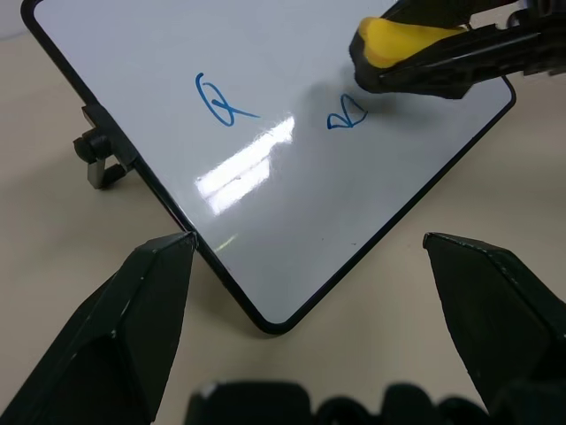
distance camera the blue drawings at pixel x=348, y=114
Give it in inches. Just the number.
8.4
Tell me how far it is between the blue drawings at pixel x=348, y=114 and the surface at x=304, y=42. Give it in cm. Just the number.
5.2
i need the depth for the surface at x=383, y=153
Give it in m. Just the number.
0.218
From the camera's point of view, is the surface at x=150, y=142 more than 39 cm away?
No.
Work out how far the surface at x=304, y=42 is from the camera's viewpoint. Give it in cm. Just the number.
21.4
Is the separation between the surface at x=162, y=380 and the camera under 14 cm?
Yes.
